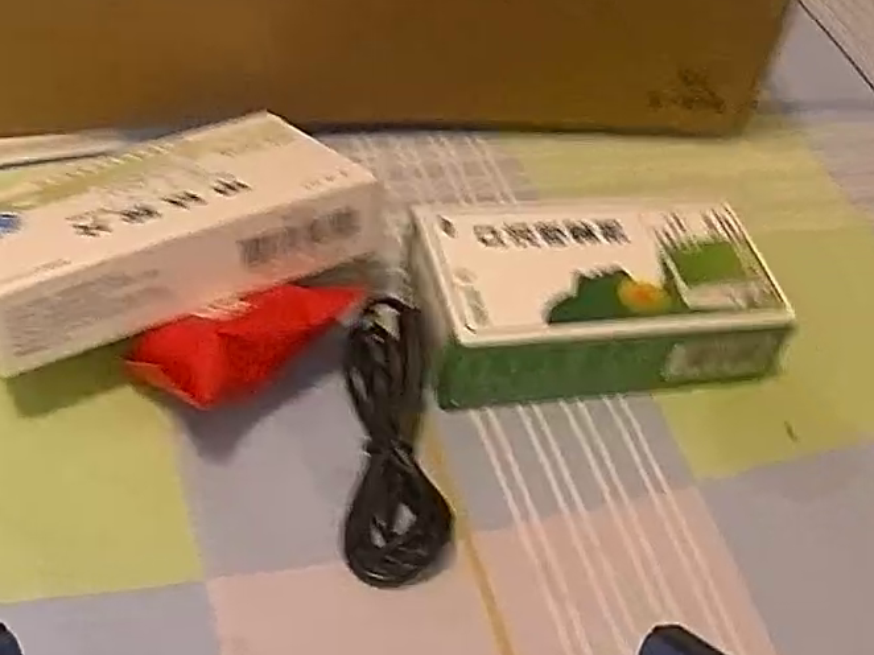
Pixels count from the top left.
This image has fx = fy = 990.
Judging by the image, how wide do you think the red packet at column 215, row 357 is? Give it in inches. about 1.0 inches
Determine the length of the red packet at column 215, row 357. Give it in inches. about 2.6 inches
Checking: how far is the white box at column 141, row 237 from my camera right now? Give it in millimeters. about 260 millimeters
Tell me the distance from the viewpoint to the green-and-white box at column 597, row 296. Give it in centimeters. about 28.0 centimeters
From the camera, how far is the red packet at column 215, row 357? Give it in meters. about 0.256 meters
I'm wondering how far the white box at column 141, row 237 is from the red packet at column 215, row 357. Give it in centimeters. about 3.9 centimeters
